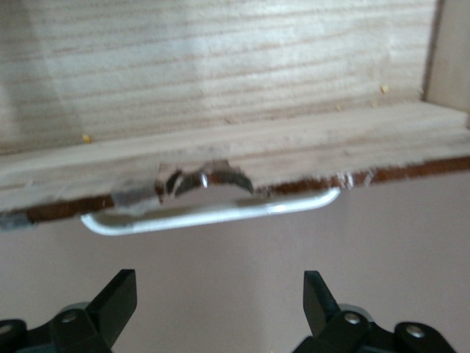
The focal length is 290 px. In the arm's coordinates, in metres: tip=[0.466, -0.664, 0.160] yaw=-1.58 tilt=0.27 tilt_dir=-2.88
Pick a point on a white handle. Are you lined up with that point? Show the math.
White handle: pixel (213, 215)
Where the gripper would land: (217, 209)
Gap right in the image ≈ -0.004 m
Gap up in the image ≈ -0.005 m
Image right, in the arm's axes = (cos(yaw), sin(yaw)) = (cos(-1.58), sin(-1.58)) = (-0.009, -1.000)
Image up, in the arm's axes = (-sin(yaw), cos(yaw)) = (1.000, -0.009)
Move = gap right · image right + gap up · image up = -0.004 · (-0.009, -1.000) + (-0.005) · (1.000, -0.009) = (-0.005, 0.004) m
New position = tip + move = (0.466, -0.664) + (-0.005, 0.004) = (0.461, -0.660) m
Distance to move = √((-0.005)² + 0.004²) = 0.006 m
Lined up (within 0.02 m)? 0.006 < 0.02, so yes
